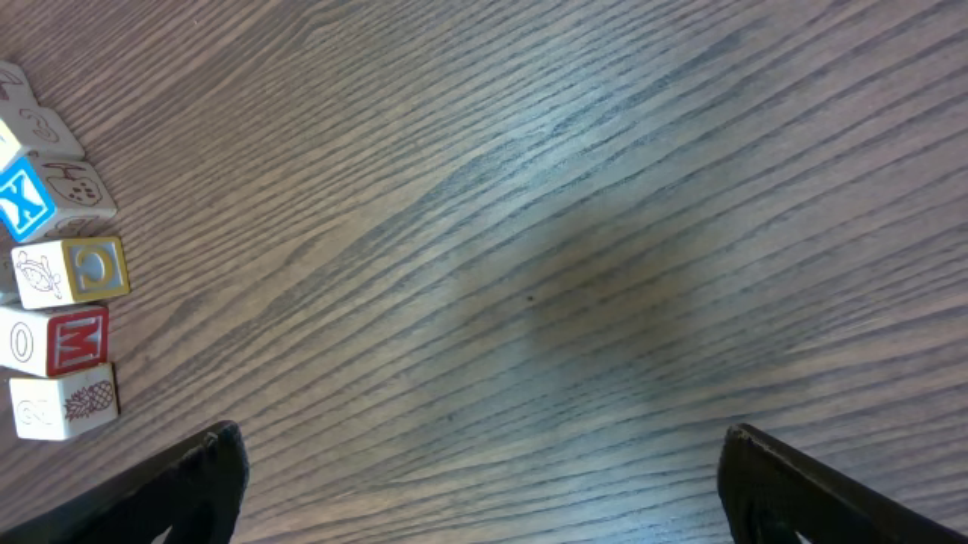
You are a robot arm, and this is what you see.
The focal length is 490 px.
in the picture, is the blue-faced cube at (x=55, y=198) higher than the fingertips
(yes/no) Yes.
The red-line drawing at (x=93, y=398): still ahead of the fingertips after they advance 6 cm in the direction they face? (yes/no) yes
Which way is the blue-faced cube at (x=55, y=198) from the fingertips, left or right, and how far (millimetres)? 193 mm left or so.
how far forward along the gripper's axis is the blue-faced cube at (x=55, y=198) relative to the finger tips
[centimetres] 14.0 cm in the pointing direction.
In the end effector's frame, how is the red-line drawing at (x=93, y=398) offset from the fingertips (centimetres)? Move the gripper 19.7 cm left, 9.1 cm down and 12.4 cm forward.
